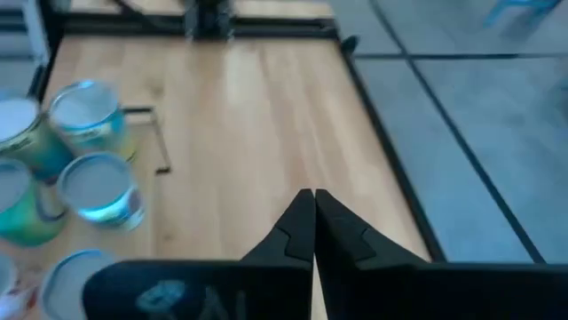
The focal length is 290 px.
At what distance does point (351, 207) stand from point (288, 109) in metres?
0.275

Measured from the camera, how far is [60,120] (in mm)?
299

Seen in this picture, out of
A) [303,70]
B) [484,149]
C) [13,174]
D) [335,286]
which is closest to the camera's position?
[335,286]

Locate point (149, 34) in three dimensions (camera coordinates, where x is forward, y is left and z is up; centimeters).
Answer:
(74.7, 35.2, 32.7)

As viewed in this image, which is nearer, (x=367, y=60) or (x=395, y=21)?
(x=367, y=60)

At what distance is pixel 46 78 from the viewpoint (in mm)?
629

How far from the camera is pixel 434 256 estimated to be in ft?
1.807

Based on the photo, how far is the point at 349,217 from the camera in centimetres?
8.4

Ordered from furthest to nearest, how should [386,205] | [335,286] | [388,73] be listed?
[388,73] > [386,205] > [335,286]

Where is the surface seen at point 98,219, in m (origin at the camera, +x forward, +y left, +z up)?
(0.294, 0.191, -0.061)

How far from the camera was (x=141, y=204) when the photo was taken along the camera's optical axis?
13.75 inches

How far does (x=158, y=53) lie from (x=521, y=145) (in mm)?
2452

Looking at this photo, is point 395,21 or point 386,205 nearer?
point 386,205

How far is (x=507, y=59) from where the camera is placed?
8.917 ft

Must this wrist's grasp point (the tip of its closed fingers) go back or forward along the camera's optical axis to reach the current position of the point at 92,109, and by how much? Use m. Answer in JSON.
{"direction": "forward", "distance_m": 0.204}

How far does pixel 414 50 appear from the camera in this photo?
2.575 metres

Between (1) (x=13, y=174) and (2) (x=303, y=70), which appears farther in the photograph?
(2) (x=303, y=70)

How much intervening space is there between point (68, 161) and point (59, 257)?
116 mm

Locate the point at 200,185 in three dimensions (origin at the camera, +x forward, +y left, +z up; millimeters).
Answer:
(552, 161, -49)

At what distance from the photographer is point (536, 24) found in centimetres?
325.8

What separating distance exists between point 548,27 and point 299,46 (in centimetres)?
401.7

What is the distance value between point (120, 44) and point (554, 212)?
2.439 meters

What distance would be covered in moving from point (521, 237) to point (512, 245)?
0.352 feet

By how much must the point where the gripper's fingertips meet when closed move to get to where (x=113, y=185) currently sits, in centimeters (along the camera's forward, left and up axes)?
(18.1, 18.4, -0.8)

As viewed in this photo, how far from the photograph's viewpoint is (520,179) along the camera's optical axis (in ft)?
6.213

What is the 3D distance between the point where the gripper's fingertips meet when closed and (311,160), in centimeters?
52.3

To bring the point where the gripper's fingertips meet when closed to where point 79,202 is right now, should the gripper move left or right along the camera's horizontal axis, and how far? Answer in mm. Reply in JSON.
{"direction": "left", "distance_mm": 207}
